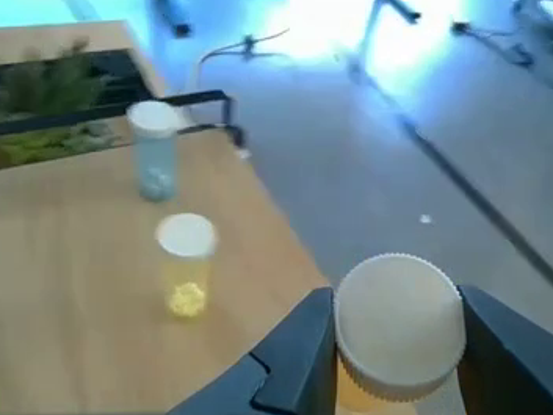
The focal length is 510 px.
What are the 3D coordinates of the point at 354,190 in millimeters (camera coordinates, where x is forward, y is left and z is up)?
(1888, -299, 64)

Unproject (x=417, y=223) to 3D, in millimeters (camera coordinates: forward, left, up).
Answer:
(1814, -520, -58)

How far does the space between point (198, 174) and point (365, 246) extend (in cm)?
138.9

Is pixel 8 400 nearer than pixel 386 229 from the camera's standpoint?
Yes

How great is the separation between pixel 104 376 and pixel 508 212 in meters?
1.95

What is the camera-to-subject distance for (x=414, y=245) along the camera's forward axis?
68.12 inches

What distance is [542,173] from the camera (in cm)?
213.5

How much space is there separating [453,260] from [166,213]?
1541mm

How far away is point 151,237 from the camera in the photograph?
1.064 feet

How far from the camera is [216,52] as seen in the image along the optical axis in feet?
7.87

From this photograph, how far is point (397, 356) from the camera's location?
8.7cm

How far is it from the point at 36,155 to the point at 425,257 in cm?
144.2

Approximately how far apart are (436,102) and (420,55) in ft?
1.42

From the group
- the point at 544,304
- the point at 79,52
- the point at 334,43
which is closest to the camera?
the point at 79,52

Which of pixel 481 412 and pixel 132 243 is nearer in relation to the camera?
pixel 481 412

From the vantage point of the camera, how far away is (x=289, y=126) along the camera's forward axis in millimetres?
2097

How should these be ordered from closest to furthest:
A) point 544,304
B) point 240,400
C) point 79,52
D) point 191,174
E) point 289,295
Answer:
point 240,400 < point 289,295 < point 191,174 < point 79,52 < point 544,304

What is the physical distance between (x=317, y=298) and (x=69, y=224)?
258mm

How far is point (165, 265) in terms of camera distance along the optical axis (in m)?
0.26

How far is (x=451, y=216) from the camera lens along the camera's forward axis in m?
1.86

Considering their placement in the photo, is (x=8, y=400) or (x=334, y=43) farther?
(x=334, y=43)

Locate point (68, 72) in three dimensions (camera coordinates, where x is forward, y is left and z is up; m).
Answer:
(0.503, 0.189, 0.124)

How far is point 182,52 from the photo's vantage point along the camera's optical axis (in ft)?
7.72
